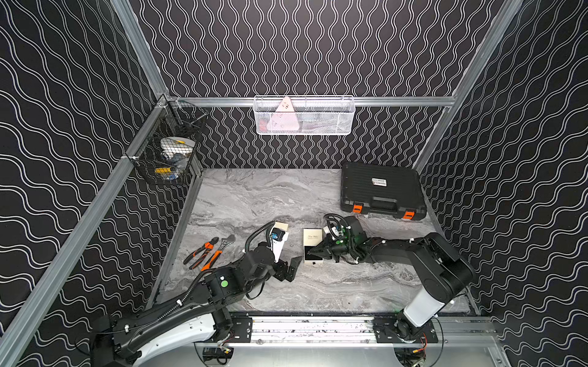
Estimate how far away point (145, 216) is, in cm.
84.1
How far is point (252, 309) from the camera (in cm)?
80.7
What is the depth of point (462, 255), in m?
0.926
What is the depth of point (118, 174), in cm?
67.0
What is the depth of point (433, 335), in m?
0.755
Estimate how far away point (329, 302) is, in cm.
82.1
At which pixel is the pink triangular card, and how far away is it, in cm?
(285, 119), 87.8 cm
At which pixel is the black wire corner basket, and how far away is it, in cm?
(164, 153), 84.6 cm
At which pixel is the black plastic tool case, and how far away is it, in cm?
(365, 189), 106.5 cm
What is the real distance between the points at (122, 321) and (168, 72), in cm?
85.6
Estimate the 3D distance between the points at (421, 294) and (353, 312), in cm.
31.7
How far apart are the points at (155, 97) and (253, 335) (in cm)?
96.4
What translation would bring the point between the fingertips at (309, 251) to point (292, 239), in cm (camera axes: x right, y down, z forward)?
-6.5, -2.7, 9.4
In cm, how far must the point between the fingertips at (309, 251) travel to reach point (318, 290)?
14.3
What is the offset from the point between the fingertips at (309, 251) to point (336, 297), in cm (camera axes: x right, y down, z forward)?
9.5, 15.3, -5.0
